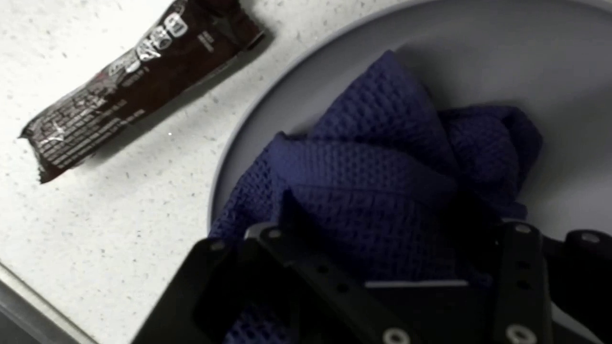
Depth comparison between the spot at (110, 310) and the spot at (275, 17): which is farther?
The spot at (110, 310).
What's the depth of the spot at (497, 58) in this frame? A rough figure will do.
Around 16 cm.
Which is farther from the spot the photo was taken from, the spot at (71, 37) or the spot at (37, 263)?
The spot at (37, 263).
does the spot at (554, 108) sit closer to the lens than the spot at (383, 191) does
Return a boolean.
False
